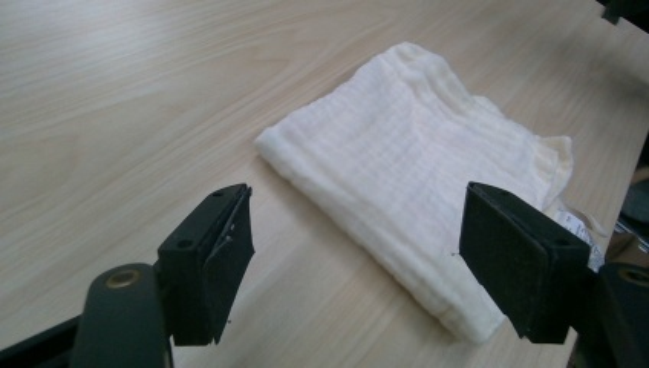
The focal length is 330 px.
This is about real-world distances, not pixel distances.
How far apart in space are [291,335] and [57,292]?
0.098 meters

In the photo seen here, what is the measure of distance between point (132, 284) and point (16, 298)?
111 millimetres

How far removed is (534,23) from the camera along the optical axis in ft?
1.165

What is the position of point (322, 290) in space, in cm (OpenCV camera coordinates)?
(-0.1, 5.1, 16.1)

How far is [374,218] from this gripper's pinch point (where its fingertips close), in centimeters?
6.1

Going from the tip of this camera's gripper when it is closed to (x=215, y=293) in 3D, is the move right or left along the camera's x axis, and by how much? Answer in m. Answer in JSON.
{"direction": "left", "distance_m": 0.034}

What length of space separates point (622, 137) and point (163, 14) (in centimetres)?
38.3

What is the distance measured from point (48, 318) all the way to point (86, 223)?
0.040m

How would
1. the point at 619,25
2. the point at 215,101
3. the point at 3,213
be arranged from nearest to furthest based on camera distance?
the point at 3,213 → the point at 215,101 → the point at 619,25

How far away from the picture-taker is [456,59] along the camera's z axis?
0.930 feet

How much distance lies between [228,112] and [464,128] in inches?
6.10

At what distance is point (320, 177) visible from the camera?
0.175 metres

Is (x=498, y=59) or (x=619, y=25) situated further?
(x=619, y=25)

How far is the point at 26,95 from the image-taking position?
172 millimetres

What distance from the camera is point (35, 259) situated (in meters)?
0.138

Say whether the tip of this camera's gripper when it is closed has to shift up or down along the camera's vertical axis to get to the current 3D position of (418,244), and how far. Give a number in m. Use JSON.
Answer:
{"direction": "down", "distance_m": 0.023}

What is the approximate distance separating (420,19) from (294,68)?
0.484 feet

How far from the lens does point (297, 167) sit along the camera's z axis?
177 millimetres

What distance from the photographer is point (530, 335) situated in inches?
2.83

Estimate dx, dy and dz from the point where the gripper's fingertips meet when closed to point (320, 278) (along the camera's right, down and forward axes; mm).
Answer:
(-12, 39, 50)

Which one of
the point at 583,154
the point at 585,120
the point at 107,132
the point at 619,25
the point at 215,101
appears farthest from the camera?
the point at 619,25

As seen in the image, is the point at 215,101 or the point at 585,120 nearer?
the point at 215,101

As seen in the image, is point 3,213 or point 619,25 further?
point 619,25

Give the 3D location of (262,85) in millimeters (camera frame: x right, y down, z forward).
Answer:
(-40, -64, 215)

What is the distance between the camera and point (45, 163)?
0.158m

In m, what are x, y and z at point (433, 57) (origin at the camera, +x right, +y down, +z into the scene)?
(0.078, -0.090, 0.235)

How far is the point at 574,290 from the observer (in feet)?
0.220
